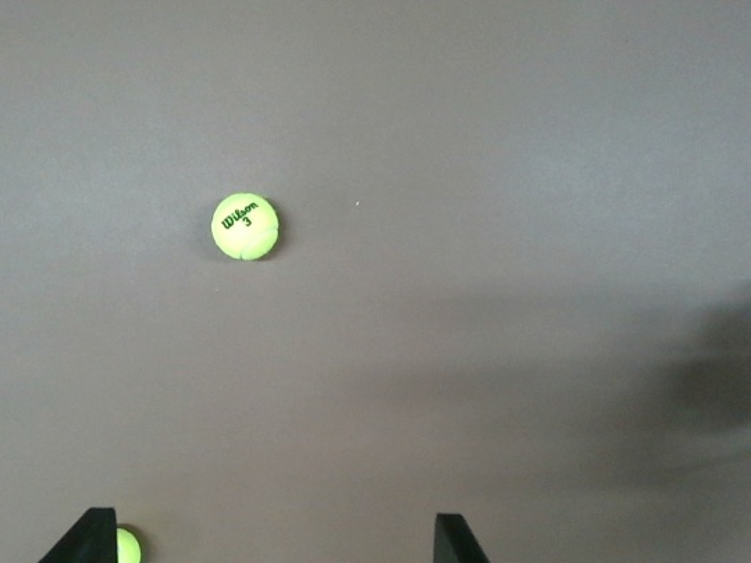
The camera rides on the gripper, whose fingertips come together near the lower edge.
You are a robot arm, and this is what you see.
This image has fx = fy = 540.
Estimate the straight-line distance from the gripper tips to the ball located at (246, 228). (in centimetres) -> Around 41.4 centimetres, I'd say.
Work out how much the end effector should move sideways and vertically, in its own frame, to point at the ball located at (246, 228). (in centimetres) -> Move the gripper 5.3 centimetres to the left and 13.9 centimetres up.
